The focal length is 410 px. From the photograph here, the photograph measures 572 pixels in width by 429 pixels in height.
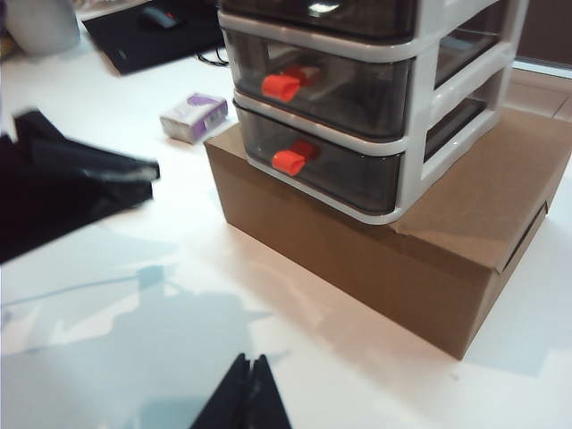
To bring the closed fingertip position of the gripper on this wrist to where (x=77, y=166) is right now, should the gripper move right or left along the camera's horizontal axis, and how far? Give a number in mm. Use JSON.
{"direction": "left", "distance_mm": 108}

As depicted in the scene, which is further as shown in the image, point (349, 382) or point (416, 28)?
point (349, 382)

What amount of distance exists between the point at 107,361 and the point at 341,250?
7.25 inches

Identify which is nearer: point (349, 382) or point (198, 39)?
point (349, 382)

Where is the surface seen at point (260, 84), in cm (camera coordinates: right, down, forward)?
(-1.9, -7.9, 25.0)

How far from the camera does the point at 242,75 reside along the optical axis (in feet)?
0.84

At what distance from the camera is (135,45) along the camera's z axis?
74.0cm

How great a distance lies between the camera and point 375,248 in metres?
0.26

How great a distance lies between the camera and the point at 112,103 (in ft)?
2.01

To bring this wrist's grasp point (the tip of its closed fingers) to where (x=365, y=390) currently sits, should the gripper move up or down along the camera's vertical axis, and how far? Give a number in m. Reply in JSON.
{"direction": "down", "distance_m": 0.075}

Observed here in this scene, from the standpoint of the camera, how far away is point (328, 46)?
0.646 feet

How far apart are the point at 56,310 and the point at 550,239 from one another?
0.41 m

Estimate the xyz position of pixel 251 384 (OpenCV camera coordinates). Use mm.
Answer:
(-9, 39, 93)

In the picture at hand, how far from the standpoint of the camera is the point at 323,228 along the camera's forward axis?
0.936 ft

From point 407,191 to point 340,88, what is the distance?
72 mm

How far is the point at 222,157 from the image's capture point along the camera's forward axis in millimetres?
326

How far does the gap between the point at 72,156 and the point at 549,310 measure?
1.062 ft

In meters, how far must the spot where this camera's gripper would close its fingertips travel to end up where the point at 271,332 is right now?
0.21

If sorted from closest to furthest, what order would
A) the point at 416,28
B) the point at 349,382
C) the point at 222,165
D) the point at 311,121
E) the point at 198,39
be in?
the point at 416,28, the point at 311,121, the point at 349,382, the point at 222,165, the point at 198,39

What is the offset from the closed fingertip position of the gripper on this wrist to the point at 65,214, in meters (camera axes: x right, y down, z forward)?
(-0.099, -0.036, 0.100)

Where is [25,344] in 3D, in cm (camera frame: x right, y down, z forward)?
(-20.1, 9.9, 30.8)

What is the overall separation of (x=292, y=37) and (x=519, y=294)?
24.2cm

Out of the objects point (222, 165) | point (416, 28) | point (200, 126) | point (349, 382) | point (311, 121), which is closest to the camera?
point (416, 28)

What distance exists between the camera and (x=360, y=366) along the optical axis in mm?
270

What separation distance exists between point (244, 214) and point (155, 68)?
1.535 ft

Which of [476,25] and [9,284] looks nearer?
[476,25]

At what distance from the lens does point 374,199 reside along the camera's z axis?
0.776ft
